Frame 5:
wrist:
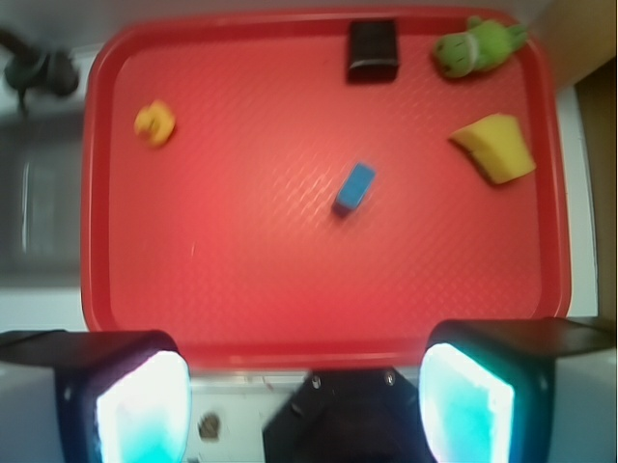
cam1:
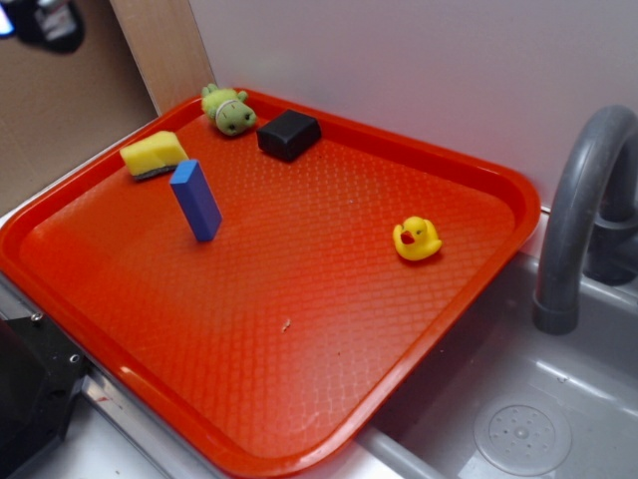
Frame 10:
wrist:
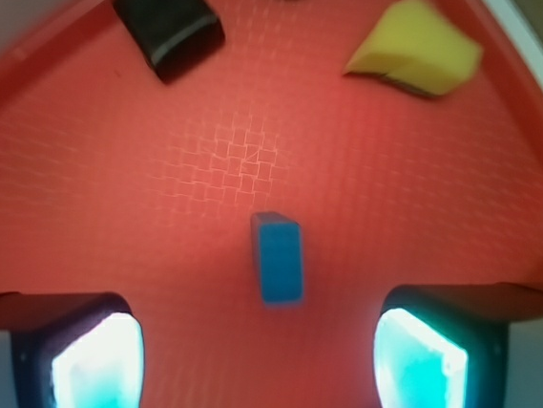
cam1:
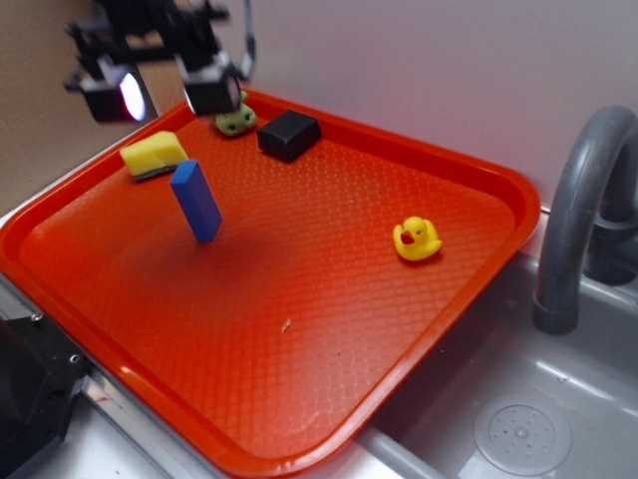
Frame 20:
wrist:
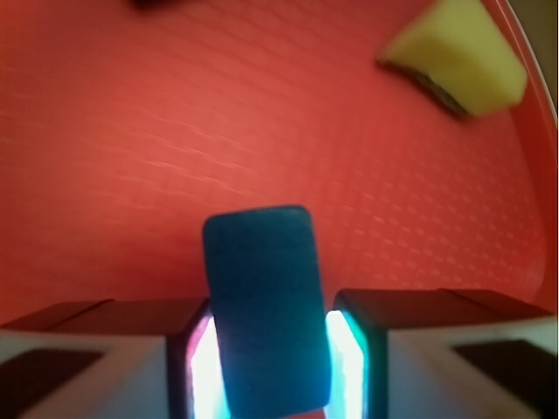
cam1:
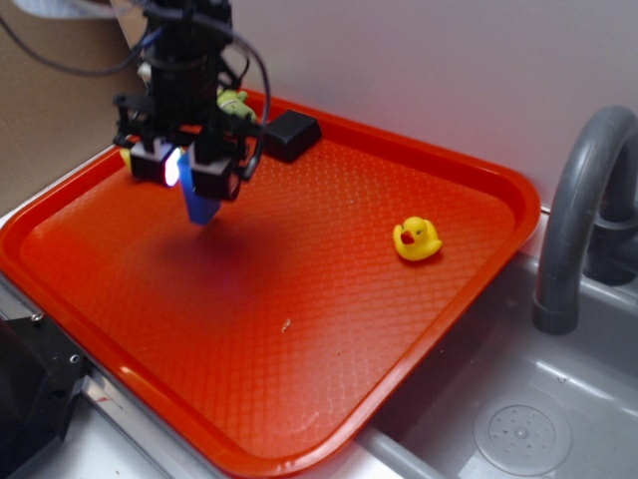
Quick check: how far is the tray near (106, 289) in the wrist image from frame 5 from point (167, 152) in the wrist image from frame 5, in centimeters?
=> 13.5cm
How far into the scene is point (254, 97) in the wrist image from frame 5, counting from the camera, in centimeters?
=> 27.9cm
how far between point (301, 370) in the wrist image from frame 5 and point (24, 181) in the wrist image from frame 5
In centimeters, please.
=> 33.3cm
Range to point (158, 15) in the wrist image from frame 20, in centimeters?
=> 9.8cm
